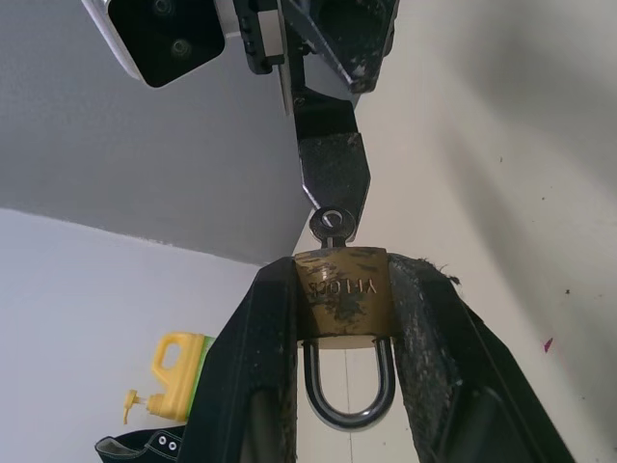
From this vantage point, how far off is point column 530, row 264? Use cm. Estimated at 17.0 centimeters.
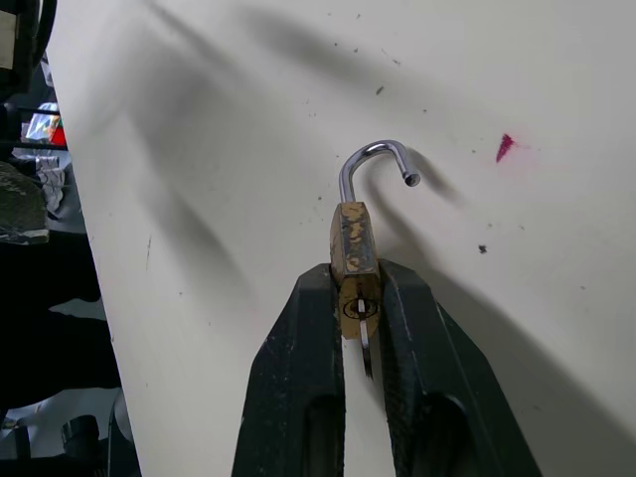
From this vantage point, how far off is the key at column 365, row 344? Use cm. Estimated at 9.1 centimeters.
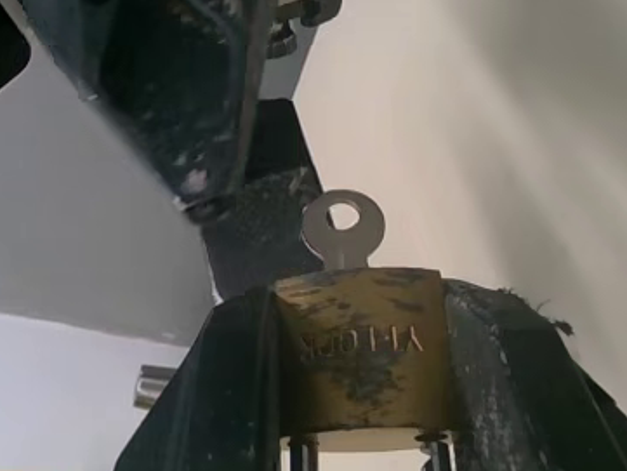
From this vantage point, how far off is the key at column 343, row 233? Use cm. Estimated at 10.4 centimeters.
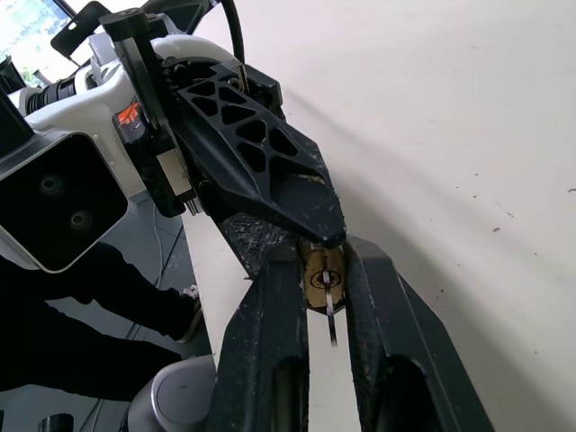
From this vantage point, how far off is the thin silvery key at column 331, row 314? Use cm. Estimated at 9.1 centimeters.
